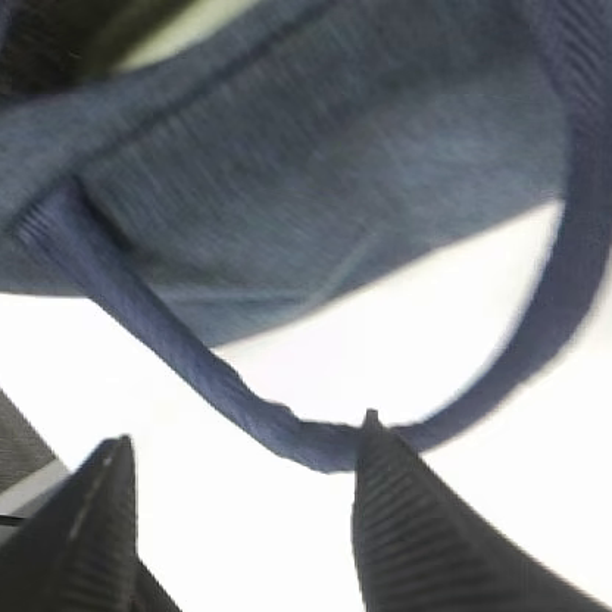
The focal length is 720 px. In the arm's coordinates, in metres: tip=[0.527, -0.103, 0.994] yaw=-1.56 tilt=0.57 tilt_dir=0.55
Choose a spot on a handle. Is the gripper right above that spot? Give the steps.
Handle: at (261, 418)
Spot straight below the gripper: (316, 442)
Gap right in the picture ≈ -0.011 m
Gap up in the picture ≈ 0.007 m
Picture right, in the arm's axes = (cos(yaw), sin(yaw)) = (cos(-1.56), sin(-1.56)) = (0.011, -1.000)
Picture up, in the arm's axes = (-sin(yaw), cos(yaw)) = (1.000, 0.011)
Move = gap right · picture right + gap up · picture up = -0.011 · (0.011, -1.000) + 0.007 · (1.000, 0.011) = (0.007, 0.011) m
Goal = tip + move = (0.527, -0.103) + (0.007, 0.011) = (0.534, -0.092) m
Distance to move = √(0.007² + 0.011²) = 0.013 m
Lined up (within 0.02 m)? 0.013 < 0.02, so yes
